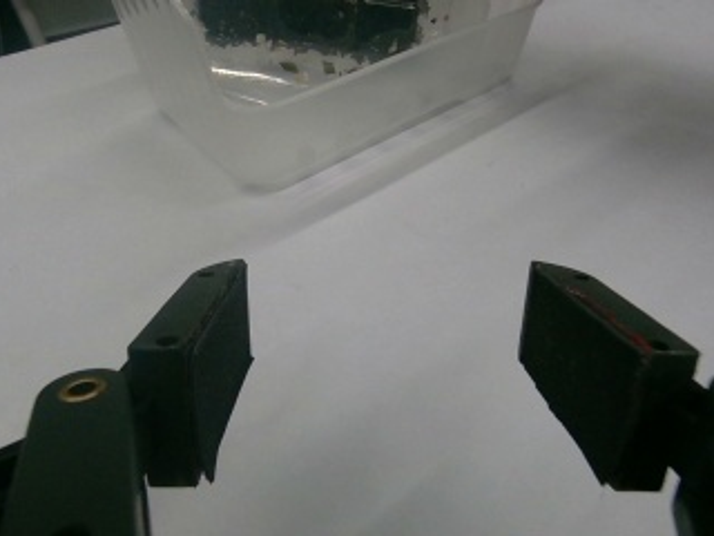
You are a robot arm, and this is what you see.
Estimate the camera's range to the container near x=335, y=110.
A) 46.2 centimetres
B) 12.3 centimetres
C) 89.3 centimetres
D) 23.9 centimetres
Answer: D
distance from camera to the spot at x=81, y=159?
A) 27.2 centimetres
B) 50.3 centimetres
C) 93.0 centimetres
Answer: A
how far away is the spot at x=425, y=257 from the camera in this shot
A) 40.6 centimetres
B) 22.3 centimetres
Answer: B
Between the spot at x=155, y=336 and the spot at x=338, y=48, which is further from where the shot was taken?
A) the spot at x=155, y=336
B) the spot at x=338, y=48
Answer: B
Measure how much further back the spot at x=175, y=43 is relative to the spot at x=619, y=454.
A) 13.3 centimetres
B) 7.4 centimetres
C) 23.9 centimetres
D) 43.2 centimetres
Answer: A
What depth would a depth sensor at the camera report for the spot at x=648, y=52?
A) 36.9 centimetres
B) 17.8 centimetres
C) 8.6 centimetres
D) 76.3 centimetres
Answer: A
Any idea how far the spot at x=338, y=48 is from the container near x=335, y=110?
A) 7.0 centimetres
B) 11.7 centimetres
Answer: B
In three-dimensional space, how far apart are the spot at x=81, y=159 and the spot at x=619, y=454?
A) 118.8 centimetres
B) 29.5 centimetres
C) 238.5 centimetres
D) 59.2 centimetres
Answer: B
